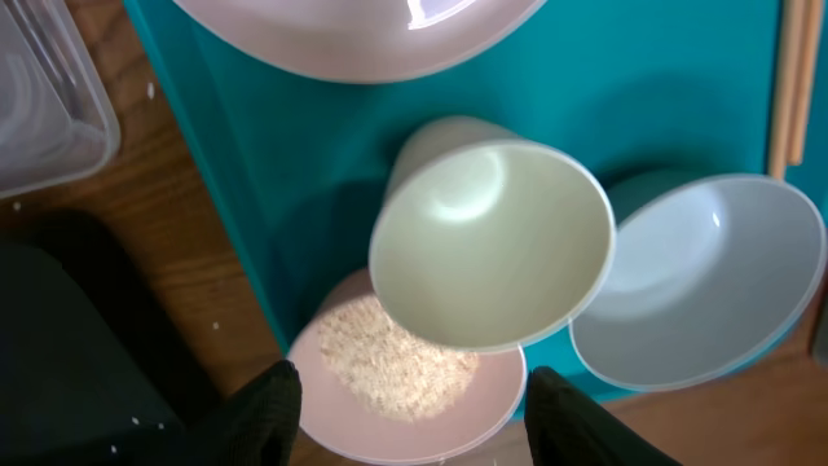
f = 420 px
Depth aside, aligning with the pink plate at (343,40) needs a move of 0.029 m left and 0.068 m up.
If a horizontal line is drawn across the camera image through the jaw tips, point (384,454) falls below it.
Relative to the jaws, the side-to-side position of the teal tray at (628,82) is 0.100 m right.
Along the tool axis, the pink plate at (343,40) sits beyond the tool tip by 0.121 m.
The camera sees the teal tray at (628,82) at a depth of 0.194 m.
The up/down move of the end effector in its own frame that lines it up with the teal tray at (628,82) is 0.050 m up.
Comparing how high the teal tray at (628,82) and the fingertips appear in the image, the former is higher.
